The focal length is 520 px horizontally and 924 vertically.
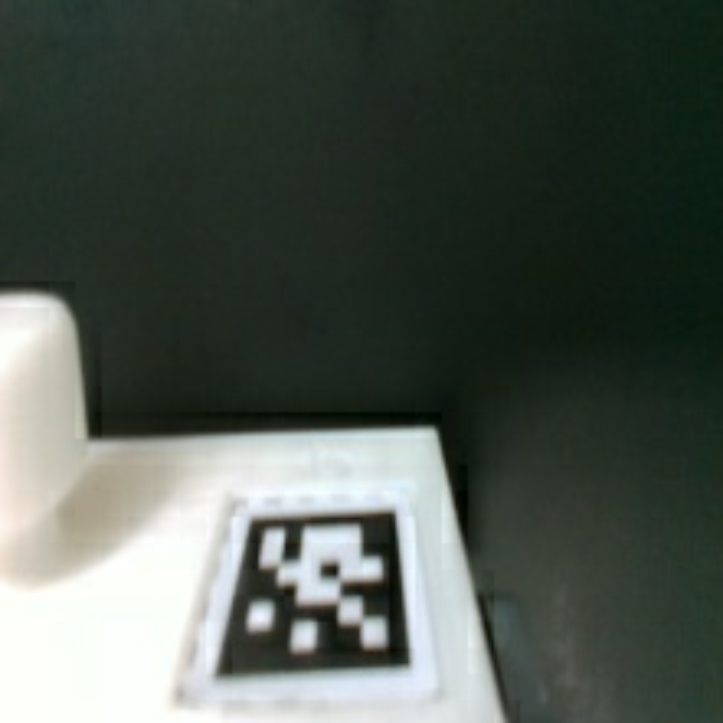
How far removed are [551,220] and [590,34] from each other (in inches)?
0.67

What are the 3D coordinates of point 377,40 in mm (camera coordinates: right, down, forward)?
(3, -28, 81)

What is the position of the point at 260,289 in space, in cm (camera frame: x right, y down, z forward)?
(-1.7, -0.7, 8.7)

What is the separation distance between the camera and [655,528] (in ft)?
0.31

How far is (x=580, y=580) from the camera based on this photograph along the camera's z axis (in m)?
0.10

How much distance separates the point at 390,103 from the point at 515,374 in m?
0.03

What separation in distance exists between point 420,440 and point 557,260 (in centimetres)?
2.8

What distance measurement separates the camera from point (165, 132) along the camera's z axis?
0.273 feet

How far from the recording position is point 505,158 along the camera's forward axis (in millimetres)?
83

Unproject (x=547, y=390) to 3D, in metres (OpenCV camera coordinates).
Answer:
(0.032, 0.003, 0.089)

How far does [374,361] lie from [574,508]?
39 millimetres

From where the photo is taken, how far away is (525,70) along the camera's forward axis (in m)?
0.08

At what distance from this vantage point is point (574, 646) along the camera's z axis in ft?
0.32

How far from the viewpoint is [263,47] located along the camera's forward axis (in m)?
0.08

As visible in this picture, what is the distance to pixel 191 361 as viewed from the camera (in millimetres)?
89

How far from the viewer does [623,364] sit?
89 mm
